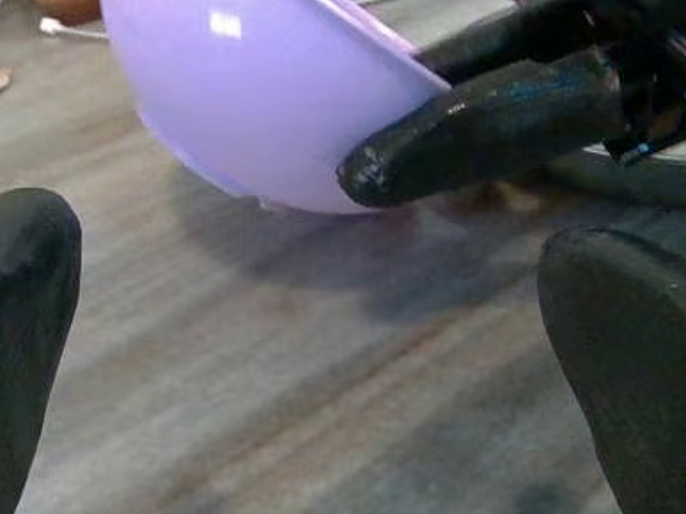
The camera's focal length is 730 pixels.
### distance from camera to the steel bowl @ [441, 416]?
Not found.

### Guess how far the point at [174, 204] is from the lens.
26.5 cm.

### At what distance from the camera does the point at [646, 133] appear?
18.2 cm.

